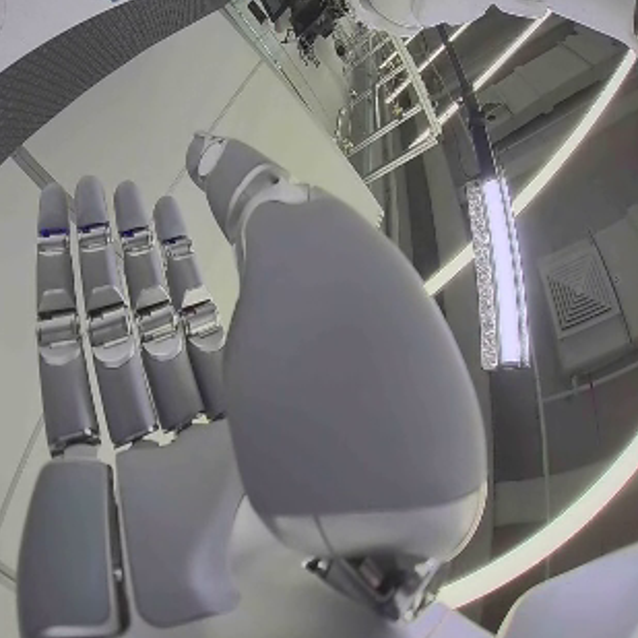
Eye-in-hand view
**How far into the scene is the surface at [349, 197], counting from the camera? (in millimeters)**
1384 millimeters

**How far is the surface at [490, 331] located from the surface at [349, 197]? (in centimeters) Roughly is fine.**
96 centimeters

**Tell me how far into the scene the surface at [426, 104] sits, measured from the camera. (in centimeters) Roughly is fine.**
119 centimeters

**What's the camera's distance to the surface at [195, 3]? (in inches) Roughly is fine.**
14 inches

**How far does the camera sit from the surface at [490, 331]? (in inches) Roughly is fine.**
24 inches

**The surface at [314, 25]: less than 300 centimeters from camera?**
yes

